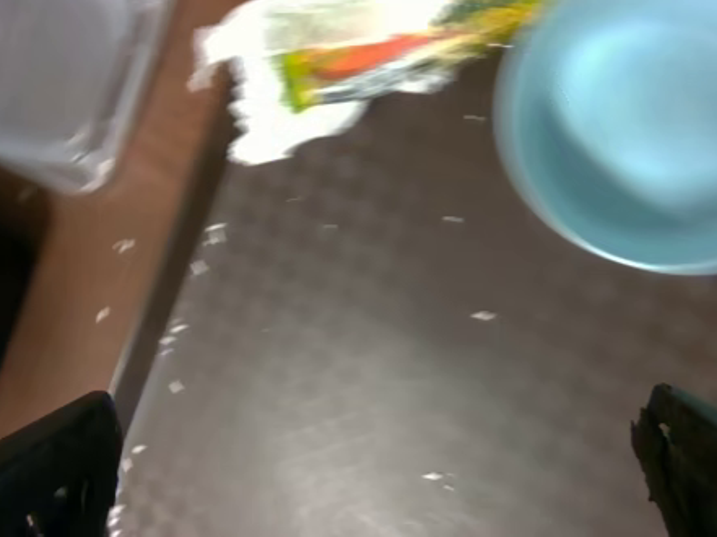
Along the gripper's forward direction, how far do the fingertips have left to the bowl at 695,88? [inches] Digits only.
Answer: 6.1
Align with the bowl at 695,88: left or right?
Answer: right
